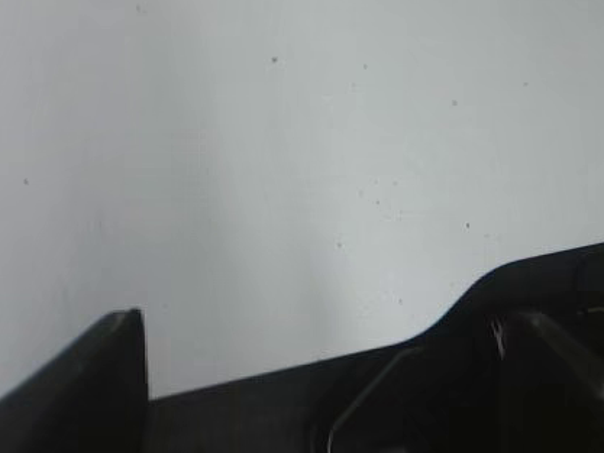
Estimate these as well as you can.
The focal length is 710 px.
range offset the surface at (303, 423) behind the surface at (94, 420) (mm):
261
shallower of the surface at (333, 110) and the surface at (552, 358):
surface at (552, 358)
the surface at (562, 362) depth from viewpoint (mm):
99
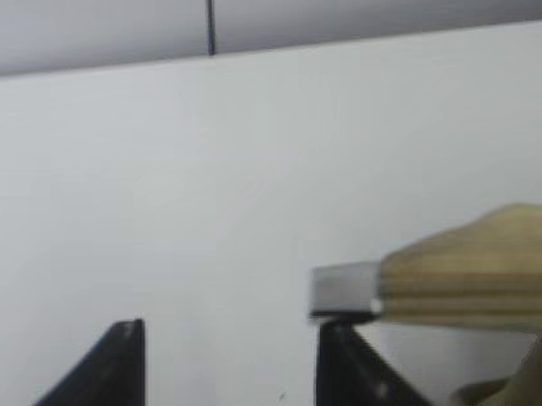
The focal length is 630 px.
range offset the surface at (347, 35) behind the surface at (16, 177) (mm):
163
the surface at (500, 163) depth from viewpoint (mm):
390
